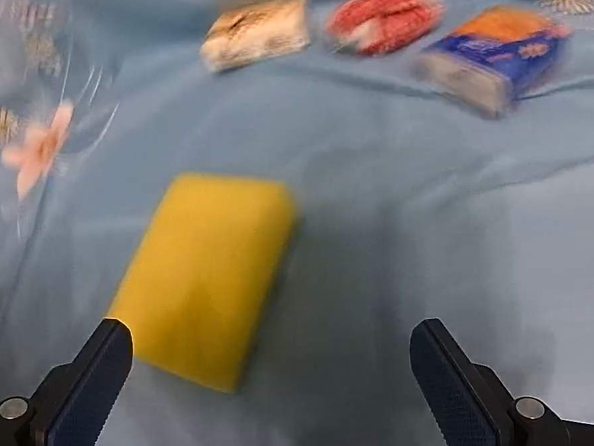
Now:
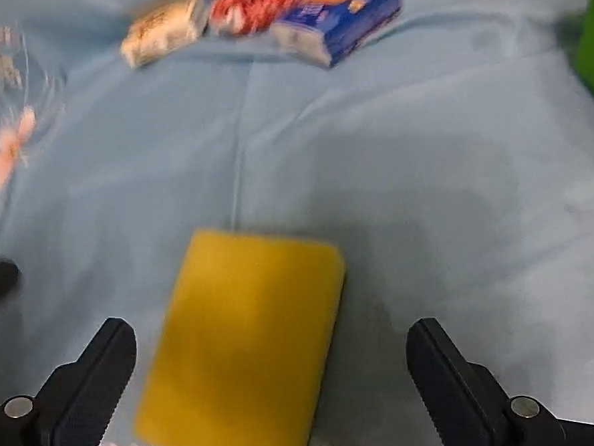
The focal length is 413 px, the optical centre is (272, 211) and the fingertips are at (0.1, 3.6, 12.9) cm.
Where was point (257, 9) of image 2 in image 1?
[396, 29]
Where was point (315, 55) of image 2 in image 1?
[481, 101]
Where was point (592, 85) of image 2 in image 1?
out of view
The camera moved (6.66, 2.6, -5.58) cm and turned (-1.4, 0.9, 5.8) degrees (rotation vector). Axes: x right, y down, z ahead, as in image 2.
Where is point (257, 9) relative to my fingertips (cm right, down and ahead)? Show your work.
Match in image 1: (396, 29)
Lens distortion: too large to triangulate
Depth ~ 27.5 cm
Right of the camera ~ -1.1 cm
Down from the camera ~ -14.7 cm
From the fingertips = (right, down, depth) - fingertips = (-1.1, -14.7, 27.5) - (0.1, 3.6, 12.9) = (-1.2, -18.3, 14.6) cm
Between the fingers? no
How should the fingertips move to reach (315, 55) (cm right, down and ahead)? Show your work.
Match in image 1: (481, 101)
Lens distortion: too large to triangulate
Depth ~ 23.4 cm
Right of the camera ~ 2.6 cm
Down from the camera ~ -9.4 cm
From the fingertips = (right, down, depth) - fingertips = (2.6, -9.4, 23.4) - (0.1, 3.6, 12.9) = (2.5, -13.0, 10.5) cm
Between the fingers? no
